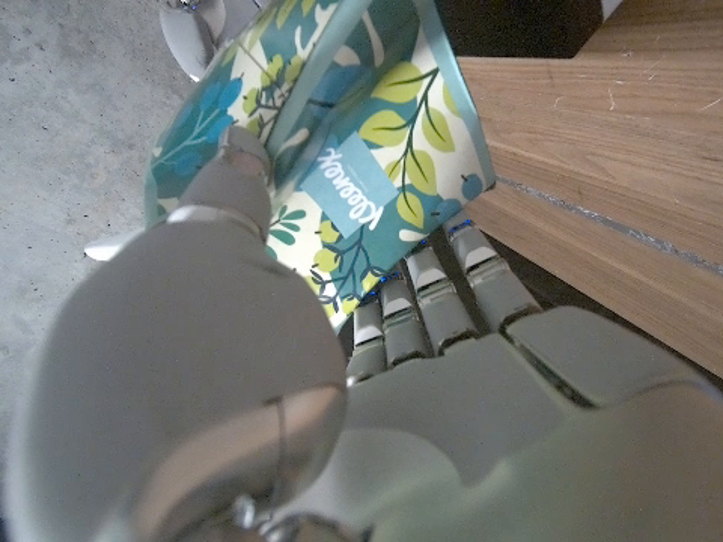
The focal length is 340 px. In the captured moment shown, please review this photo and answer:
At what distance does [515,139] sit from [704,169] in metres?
0.21

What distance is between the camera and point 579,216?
16.89 inches

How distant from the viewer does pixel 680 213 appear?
288 mm

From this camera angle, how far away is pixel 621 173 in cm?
31.4

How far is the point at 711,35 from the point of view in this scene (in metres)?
0.18

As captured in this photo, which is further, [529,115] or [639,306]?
[639,306]

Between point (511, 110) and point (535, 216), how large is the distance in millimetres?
207

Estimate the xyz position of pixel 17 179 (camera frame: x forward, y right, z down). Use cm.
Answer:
(81.6, -72.5, -17.8)

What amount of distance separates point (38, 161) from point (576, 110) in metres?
1.03

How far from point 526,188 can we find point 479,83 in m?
0.17

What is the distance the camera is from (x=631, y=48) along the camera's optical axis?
0.732ft

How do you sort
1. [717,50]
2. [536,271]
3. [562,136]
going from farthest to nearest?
[536,271], [562,136], [717,50]

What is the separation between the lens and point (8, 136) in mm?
783

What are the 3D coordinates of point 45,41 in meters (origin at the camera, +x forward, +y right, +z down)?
(0.741, -0.603, -0.408)

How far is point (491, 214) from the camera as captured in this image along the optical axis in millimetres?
691

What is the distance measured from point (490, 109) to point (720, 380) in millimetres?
493

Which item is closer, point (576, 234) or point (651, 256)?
point (651, 256)

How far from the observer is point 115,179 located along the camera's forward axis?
0.87 m

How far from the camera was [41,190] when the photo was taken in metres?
0.84

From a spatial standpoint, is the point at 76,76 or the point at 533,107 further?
the point at 76,76

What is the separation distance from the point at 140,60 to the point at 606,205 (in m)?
0.93

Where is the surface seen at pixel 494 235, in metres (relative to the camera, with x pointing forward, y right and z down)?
(0.780, 0.323, -0.078)

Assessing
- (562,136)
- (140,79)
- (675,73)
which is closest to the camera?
(675,73)
